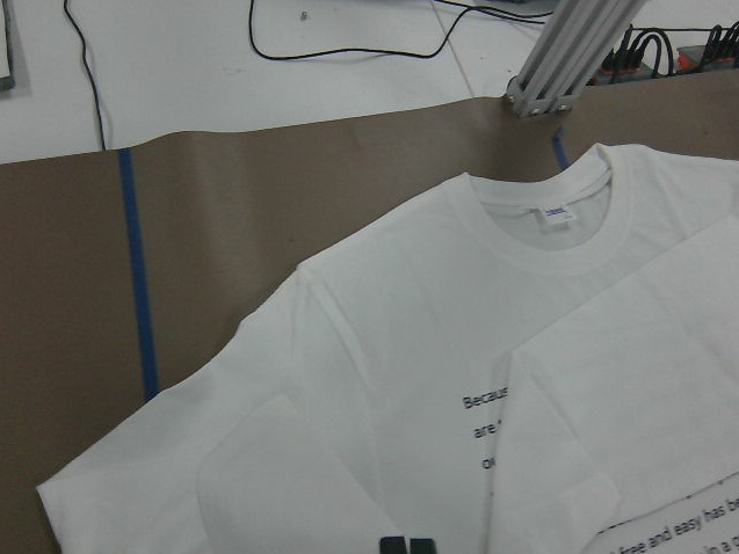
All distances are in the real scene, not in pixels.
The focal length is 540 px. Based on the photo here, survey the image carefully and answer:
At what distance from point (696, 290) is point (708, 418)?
123 mm

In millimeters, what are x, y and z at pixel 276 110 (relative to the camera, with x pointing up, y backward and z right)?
(189, -615, -106)

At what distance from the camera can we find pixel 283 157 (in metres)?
0.472

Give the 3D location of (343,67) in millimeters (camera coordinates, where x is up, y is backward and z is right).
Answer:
(256, -660, -31)

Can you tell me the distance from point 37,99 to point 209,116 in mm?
171

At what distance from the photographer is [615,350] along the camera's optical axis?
0.469m

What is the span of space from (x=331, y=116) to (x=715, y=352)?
0.463m

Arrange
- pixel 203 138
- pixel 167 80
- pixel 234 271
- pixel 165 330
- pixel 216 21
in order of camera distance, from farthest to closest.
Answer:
pixel 216 21 → pixel 167 80 → pixel 203 138 → pixel 234 271 → pixel 165 330

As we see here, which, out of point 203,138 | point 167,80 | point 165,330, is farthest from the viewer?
point 167,80

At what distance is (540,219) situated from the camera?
0.505 metres

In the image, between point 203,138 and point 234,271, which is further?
point 203,138

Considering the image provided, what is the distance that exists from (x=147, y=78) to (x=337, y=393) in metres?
0.421

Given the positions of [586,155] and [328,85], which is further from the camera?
[328,85]

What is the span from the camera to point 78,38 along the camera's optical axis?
59.4 centimetres

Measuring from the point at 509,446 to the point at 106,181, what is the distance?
1.242 ft

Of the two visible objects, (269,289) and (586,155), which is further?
(586,155)

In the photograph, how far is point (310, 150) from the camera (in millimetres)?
480

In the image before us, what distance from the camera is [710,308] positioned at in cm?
50.8

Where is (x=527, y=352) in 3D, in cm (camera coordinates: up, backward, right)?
(-6.3, -45.0, 13.2)

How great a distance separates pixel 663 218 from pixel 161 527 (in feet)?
1.696

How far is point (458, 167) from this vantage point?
0.507 metres

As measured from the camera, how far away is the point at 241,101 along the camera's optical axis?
1.998 ft

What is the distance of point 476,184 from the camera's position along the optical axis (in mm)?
503
